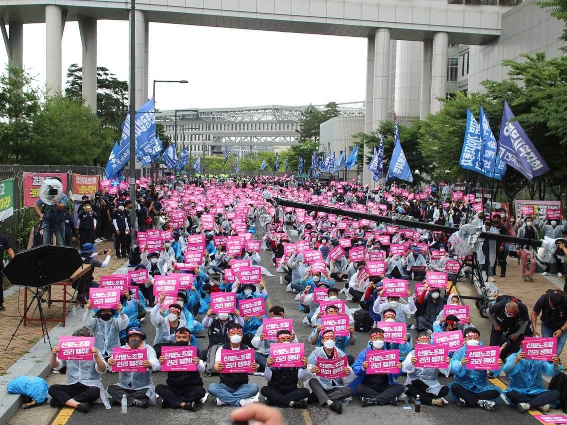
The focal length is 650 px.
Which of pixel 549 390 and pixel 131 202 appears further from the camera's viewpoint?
pixel 131 202

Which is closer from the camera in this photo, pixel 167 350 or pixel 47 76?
pixel 167 350

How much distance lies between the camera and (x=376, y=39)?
60.0m

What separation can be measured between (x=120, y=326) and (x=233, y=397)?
2.58m

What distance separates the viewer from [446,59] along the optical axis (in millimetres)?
59443

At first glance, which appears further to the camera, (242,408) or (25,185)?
(25,185)

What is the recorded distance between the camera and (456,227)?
11470 mm

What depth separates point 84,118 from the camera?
44.7 m

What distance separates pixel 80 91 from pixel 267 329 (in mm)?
68682

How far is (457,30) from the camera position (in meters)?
59.3

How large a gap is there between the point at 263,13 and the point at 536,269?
137 feet

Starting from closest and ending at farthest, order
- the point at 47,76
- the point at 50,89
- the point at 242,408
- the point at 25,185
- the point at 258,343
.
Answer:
1. the point at 242,408
2. the point at 258,343
3. the point at 25,185
4. the point at 50,89
5. the point at 47,76

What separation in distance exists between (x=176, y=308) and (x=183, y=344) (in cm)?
130

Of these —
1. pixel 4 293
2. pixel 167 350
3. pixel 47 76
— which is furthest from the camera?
pixel 47 76

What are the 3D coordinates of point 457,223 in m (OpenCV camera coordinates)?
(7.12, 0.47, 26.52)

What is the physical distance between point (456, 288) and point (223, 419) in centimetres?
1001

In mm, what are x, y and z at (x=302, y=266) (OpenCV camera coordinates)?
(475, 1362, 16188)

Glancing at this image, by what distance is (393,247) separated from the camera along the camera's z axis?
17892 mm

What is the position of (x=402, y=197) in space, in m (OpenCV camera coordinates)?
(6.67, -0.84, 36.16)

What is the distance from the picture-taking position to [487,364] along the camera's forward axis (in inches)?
354

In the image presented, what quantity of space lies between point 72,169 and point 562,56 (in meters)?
20.7

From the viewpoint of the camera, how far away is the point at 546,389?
9.33 metres

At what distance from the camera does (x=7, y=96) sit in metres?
32.0
